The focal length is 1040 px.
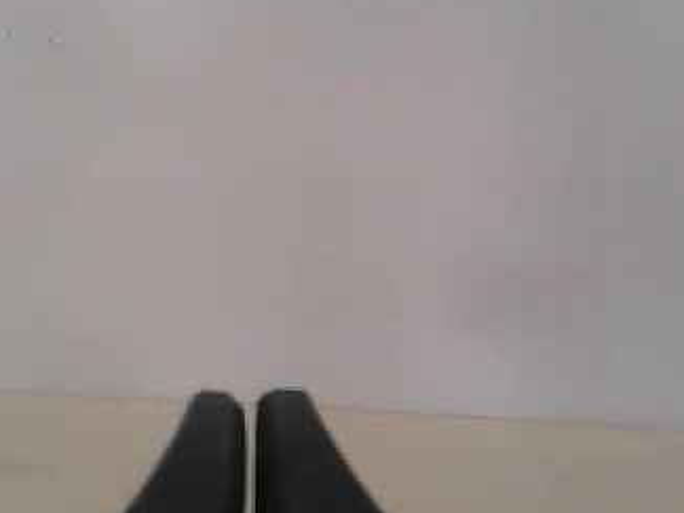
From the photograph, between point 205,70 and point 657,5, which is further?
point 205,70

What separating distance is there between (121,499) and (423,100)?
298mm

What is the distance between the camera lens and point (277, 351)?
0.705 m

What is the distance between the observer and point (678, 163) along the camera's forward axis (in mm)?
599

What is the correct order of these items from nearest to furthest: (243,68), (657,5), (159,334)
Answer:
1. (657,5)
2. (243,68)
3. (159,334)

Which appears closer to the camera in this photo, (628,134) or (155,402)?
(628,134)

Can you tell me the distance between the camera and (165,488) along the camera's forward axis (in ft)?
0.303

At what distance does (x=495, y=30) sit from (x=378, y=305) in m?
0.190

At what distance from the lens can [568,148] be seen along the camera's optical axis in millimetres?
609

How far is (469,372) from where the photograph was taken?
0.678 m

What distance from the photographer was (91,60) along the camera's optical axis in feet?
2.152

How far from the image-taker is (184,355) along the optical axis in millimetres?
724

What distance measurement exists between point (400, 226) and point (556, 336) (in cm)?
11.6

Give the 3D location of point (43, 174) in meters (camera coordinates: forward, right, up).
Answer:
(0.695, -0.203, 0.056)

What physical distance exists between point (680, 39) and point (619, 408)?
0.229 metres

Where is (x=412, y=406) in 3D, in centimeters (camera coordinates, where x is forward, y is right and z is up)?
(69.7, 4.6, -9.8)

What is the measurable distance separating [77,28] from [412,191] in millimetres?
238

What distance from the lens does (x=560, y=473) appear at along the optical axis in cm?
62.3

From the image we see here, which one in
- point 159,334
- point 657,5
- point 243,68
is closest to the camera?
point 657,5

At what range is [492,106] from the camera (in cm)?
60.9

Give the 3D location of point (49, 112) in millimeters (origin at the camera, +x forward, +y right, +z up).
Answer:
(677, -195, 95)

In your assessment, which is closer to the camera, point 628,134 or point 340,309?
point 628,134

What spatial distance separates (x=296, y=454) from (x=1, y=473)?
61.6 centimetres
